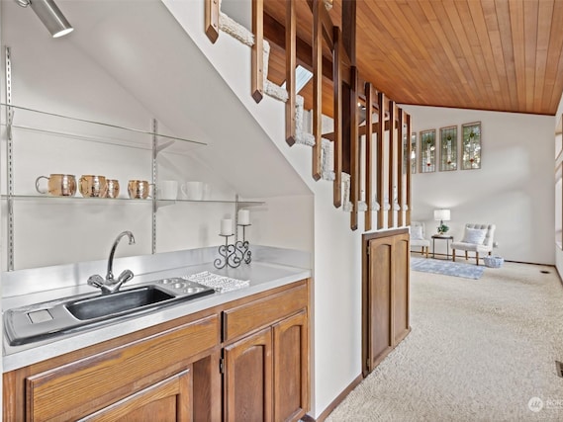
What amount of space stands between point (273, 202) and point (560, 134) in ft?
20.3

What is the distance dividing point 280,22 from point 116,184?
99.2 inches

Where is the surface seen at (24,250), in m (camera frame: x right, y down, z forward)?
(-1.16, 0.18, 1.39)

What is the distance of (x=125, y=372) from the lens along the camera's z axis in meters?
1.06

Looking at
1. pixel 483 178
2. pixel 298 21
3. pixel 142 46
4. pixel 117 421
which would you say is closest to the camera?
pixel 117 421

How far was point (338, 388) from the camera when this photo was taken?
2068 millimetres

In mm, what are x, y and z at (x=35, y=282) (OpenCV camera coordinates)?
(-1104, 319, 1390)

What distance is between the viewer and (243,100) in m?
1.38

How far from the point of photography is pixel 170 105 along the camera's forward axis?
165cm

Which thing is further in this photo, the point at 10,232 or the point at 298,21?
the point at 298,21

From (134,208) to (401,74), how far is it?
4.74 metres

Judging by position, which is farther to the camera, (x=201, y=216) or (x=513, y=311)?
(x=513, y=311)

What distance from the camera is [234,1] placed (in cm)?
227

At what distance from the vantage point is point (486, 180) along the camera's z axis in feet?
24.4

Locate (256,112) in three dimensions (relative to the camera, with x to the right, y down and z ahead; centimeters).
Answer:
(-12, -46, 144)

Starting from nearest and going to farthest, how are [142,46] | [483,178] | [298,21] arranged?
[142,46] < [298,21] < [483,178]

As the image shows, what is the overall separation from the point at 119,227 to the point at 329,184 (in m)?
1.26

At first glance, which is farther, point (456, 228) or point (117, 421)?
point (456, 228)

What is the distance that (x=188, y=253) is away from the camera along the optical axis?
201 cm

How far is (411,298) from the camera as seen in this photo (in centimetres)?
436

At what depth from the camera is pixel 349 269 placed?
2.17 meters

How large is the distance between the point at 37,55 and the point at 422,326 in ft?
12.5

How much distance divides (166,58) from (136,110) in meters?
0.59
